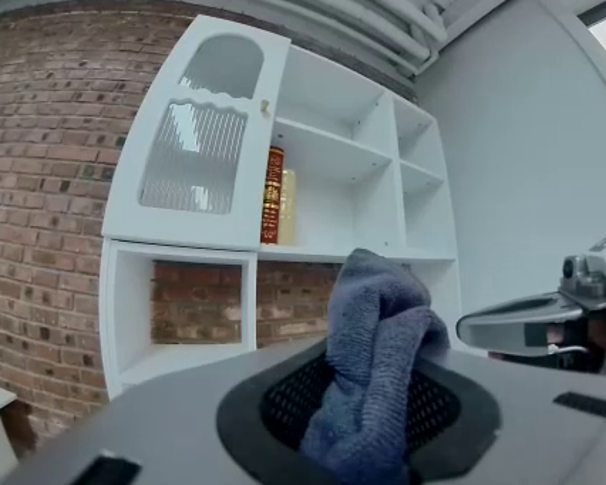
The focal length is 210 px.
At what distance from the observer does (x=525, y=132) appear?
59.2 centimetres

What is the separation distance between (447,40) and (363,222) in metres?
1.302

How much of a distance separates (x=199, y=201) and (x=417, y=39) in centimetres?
151.5

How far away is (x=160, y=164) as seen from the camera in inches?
15.53

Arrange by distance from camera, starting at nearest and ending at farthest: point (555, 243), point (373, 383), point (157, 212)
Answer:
point (373, 383), point (157, 212), point (555, 243)

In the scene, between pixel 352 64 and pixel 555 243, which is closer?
pixel 555 243

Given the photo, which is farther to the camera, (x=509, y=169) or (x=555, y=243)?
(x=509, y=169)

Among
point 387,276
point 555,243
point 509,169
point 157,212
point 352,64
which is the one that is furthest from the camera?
point 352,64

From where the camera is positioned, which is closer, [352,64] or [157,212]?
[157,212]

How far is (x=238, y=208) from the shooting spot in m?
0.427

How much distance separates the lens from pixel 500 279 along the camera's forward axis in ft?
2.388

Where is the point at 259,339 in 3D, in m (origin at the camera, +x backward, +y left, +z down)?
(-0.704, 0.152, 0.321)

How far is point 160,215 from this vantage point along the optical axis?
37.7 centimetres

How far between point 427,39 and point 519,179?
1052 millimetres

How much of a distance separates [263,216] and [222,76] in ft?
1.212

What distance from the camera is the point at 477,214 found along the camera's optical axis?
84.9 centimetres

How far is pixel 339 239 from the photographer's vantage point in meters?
0.783

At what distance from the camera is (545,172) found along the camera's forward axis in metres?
0.529

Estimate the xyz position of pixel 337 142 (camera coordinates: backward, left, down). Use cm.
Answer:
(-56.4, -9.0, -28.1)

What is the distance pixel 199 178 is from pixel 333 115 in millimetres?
664

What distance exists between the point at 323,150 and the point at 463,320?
22.83 inches

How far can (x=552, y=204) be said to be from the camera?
1.675ft

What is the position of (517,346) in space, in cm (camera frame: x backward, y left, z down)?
(-10.2, -15.4, 8.3)
